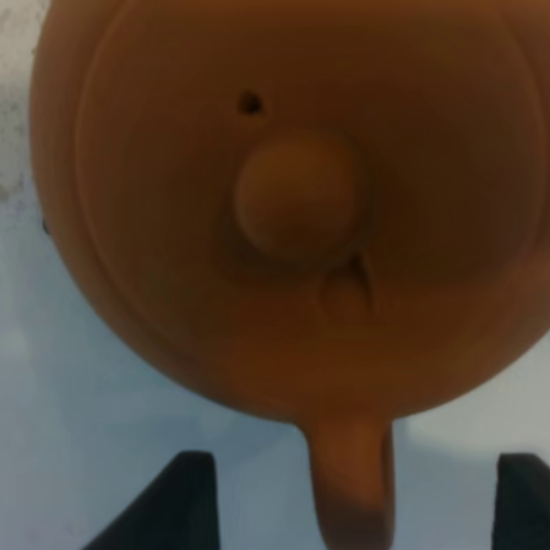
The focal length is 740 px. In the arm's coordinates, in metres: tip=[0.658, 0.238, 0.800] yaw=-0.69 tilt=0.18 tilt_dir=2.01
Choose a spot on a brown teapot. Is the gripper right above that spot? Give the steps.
Brown teapot: at (311, 185)
Spot straight below the gripper: (362, 479)
Error right in the picture ≈ -0.003 m
Error up in the picture ≈ 0.054 m
Picture right, in the arm's axes = (cos(yaw), sin(yaw)) = (cos(-0.69), sin(-0.69)) = (0.771, -0.637)
Picture up, in the arm's axes = (-sin(yaw), cos(yaw)) = (0.637, 0.771)
Move = error right * picture right + error up * picture up = -0.003 * (0.771, -0.637) + 0.054 * (0.637, 0.771) = (0.032, 0.044) m
New position = tip + move = (0.658, 0.238) + (0.032, 0.044) = (0.690, 0.282) m
Length of the move = sqrt(0.032^2 + 0.044^2) = 0.054 m
Lined up (within 0.02 m)? 0.054 >= 0.02, so no
